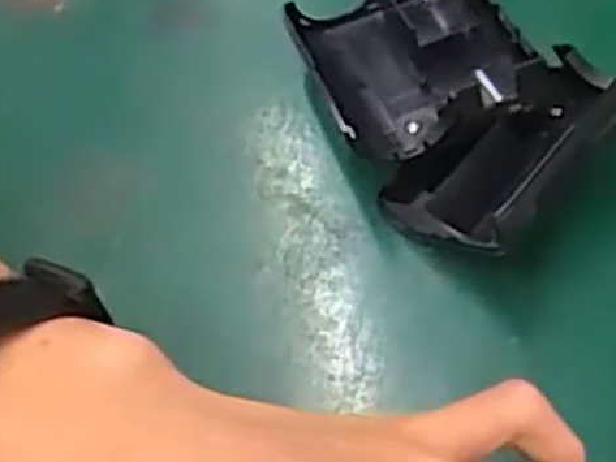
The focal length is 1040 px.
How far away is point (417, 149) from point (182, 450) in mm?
132

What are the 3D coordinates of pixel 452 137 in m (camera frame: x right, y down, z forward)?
(0.046, -0.030, 0.326)

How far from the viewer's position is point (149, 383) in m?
0.269

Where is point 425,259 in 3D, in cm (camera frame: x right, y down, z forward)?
(3.9, 0.9, 34.3)

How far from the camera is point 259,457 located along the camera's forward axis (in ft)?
0.797

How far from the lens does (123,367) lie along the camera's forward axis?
0.896 feet

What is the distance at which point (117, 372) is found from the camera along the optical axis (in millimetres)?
272

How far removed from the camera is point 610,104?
307 mm

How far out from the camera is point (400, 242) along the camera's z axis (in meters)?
0.343

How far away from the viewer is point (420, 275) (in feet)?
1.148

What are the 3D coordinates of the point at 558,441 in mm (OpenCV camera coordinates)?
(64, 54, 263)

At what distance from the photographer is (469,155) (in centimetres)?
32.4

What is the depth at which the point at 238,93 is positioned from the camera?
414 mm
